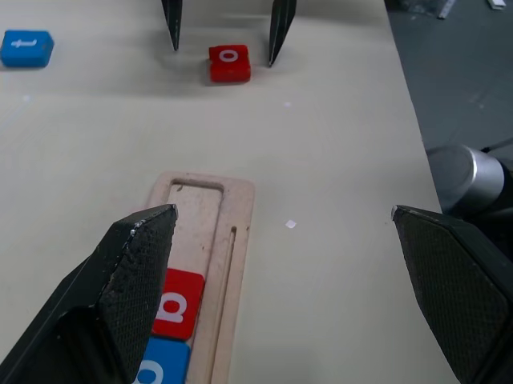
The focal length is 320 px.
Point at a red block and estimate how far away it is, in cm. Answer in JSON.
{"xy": [175, 320], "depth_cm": 14.7}
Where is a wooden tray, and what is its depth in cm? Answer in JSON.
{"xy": [214, 206], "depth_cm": 18.4}
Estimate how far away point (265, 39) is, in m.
0.259
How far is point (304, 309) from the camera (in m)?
0.161
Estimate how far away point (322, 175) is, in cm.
20.0
